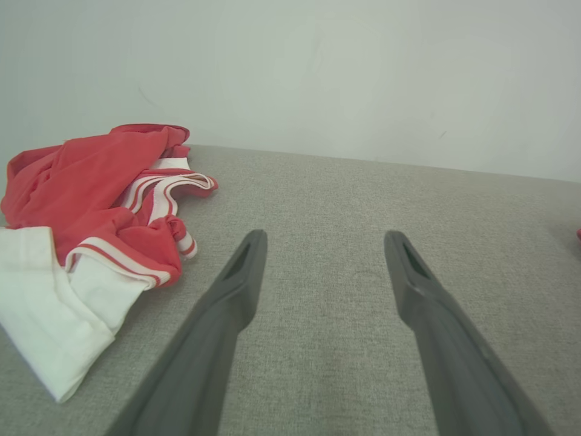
How far from the camera would you say the surface at 129,376 is, in millimeters?
Answer: 164 mm
closest to cam between the surface at 529,186 and the surface at 325,332?
Answer: the surface at 325,332
How far from the camera would you say the surface at 353,263 is, in millimeters?
Answer: 228 mm
How far do you reckon the surface at 461,270 is from the surface at 529,186, in millimeters?
Answer: 251 mm
Compared with the surface at 461,270, is the surface at 298,330 farther from the camera?
Answer: no
The surface at 129,376 from the surface at 353,263, distance, in millimeters?
Answer: 161 mm
Estimate depth: the surface at 554,304. Measure in millimeters.
Answer: 197 mm
